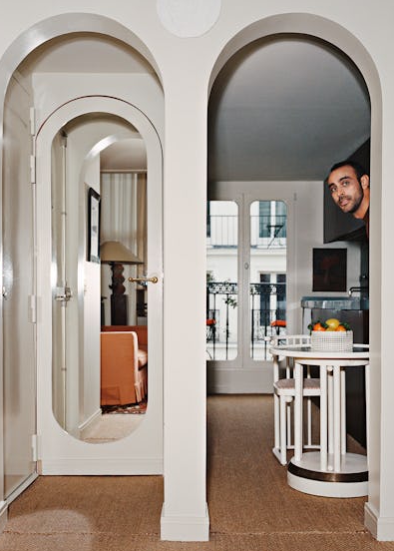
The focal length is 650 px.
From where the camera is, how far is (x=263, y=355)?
7.58 m

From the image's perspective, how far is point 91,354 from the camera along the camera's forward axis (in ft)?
13.2

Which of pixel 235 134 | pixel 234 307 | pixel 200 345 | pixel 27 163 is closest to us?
pixel 200 345

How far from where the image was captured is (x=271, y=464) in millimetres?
4215

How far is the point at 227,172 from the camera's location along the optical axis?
7126 millimetres

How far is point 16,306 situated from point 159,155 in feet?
4.15

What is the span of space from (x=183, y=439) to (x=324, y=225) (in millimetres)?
4981

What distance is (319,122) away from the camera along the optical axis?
5.22 meters

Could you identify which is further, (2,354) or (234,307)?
(234,307)

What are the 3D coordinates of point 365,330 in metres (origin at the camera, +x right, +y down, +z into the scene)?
(1.20, 0.40, 4.64)

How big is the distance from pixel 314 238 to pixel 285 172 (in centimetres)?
93

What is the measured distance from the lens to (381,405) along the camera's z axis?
287cm

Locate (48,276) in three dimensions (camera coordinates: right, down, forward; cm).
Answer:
(-89, 1, 389)

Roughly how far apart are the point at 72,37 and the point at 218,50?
3.33 feet

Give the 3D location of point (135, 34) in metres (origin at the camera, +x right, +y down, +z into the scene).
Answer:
(-0.27, -1.05, 2.87)

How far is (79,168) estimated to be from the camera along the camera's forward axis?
4073mm

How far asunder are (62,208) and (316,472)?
216cm

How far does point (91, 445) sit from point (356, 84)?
2860mm

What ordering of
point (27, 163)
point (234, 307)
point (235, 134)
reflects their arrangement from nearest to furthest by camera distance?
1. point (27, 163)
2. point (235, 134)
3. point (234, 307)

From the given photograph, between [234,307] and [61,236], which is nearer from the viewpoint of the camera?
[61,236]

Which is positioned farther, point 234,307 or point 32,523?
point 234,307

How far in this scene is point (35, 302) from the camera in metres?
3.82

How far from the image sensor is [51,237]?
3907 mm
